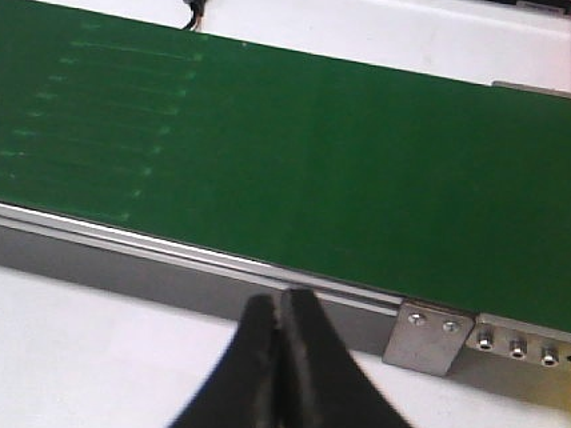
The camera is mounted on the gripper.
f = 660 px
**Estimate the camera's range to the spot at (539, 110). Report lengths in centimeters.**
Roughly 37 centimeters

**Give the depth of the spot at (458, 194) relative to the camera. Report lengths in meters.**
Roughly 0.34 meters

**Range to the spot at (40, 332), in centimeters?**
Roughly 37 centimeters

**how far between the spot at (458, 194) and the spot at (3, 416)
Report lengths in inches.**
Roughly 10 inches

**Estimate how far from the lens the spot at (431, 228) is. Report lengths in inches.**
Roughly 13 inches

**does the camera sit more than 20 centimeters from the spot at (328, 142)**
Yep

